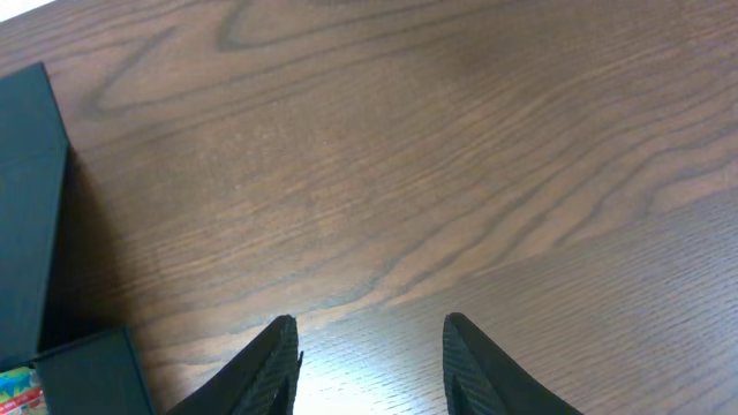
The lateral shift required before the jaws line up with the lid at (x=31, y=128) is 29.5 centimetres left.
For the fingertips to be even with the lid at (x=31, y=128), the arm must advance 25.0 centimetres.
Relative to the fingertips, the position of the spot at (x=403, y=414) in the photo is lower.
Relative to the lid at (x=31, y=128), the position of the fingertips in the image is lower.
